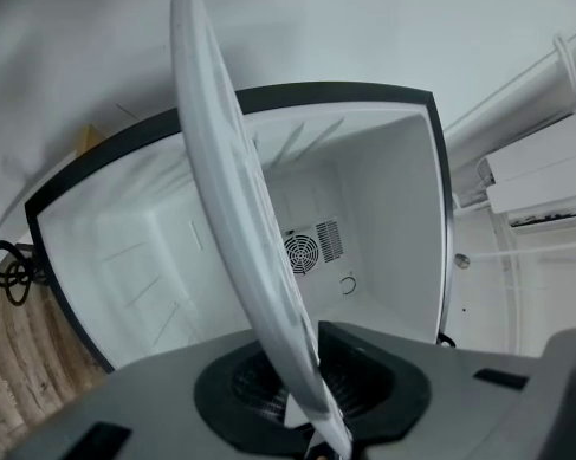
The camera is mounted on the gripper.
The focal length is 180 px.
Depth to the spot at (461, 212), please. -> 133.7cm, roughly.
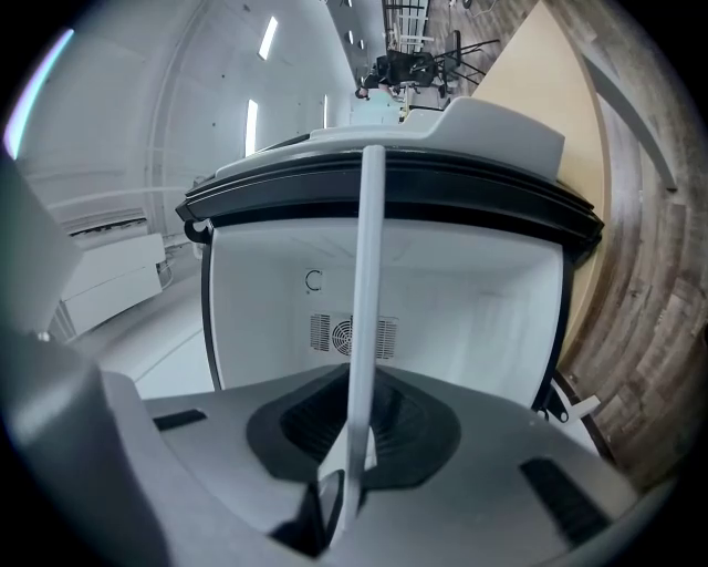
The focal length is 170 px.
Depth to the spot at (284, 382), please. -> 7.4cm, roughly.
